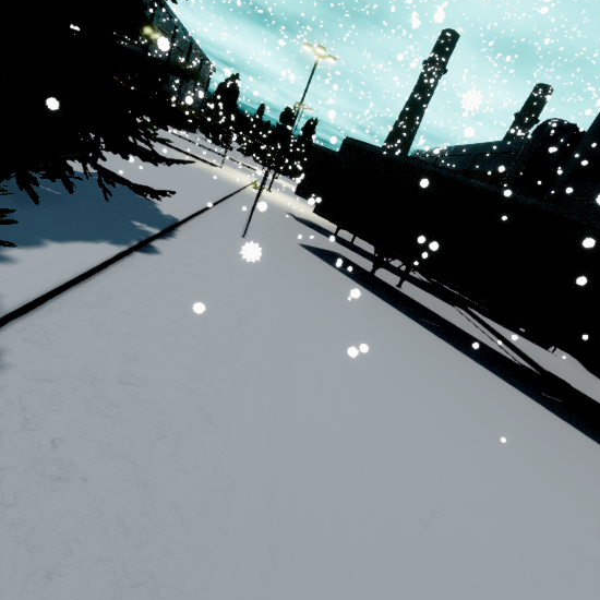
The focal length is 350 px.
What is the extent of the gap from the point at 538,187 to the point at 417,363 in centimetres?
2282

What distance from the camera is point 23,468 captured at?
2.26 metres

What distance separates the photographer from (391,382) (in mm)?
6014

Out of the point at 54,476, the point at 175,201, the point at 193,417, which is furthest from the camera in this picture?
the point at 175,201

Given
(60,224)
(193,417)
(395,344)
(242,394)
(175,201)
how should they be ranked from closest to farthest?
(193,417) < (242,394) < (60,224) < (395,344) < (175,201)

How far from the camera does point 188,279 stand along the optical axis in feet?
20.0

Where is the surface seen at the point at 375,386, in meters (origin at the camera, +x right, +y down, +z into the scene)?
(1.23, 1.41, 5.62)

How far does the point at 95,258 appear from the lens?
4999mm

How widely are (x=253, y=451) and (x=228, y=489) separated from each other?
20.7 inches

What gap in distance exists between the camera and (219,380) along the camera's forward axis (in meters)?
3.99

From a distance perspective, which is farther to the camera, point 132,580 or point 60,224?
point 60,224

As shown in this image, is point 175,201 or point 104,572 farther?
point 175,201

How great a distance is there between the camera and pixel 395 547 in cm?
305

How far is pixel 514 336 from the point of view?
11.2 meters

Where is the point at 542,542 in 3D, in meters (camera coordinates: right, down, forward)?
(2.73, 2.73, 3.88)

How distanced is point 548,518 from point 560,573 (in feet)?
2.87

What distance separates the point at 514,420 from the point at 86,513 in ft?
23.6

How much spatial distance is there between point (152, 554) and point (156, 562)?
0.18 ft

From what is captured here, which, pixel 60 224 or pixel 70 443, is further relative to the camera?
pixel 60 224

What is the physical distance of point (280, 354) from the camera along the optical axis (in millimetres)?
5298

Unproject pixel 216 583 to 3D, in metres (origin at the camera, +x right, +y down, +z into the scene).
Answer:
(-0.54, 1.85, 2.23)

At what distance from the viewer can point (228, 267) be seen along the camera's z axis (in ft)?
24.9

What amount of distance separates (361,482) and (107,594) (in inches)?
95.0
